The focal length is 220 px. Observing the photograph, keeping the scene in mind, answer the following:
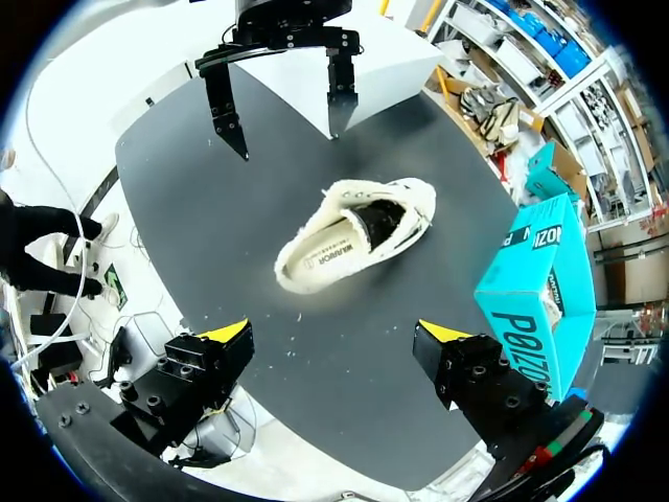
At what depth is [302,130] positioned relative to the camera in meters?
0.350

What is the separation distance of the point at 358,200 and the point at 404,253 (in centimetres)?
13.1

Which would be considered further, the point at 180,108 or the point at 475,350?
the point at 180,108

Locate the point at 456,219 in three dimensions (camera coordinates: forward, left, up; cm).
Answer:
(37.1, -22.8, 5.5)

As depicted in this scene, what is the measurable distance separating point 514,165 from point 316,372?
1.783m

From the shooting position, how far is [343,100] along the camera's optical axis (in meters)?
0.168

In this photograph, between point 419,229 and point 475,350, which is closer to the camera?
point 475,350

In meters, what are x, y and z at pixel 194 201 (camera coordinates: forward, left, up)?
(0.305, 0.231, 0.077)

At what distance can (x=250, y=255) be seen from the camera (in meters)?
0.307

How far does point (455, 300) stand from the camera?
1.134ft

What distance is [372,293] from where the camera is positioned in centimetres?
32.5

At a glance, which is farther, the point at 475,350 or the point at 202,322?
the point at 202,322

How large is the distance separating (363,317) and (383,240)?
124mm

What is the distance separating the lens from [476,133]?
130.4cm

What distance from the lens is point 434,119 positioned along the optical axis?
0.407 m

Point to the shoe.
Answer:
[356, 234]

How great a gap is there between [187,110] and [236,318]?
43.5cm

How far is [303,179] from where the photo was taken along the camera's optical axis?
33.7cm
